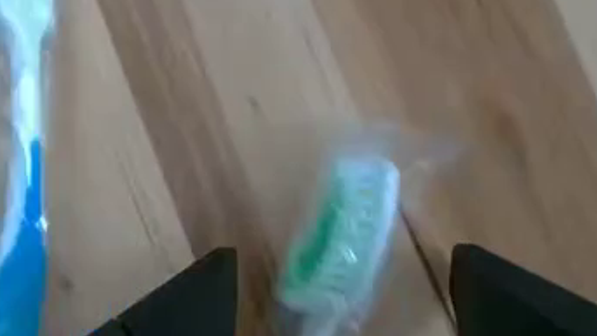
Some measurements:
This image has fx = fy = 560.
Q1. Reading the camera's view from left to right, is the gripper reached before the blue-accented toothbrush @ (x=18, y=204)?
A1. no

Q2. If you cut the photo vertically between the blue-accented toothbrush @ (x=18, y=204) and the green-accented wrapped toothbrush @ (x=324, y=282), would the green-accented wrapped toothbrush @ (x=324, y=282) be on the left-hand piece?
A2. no

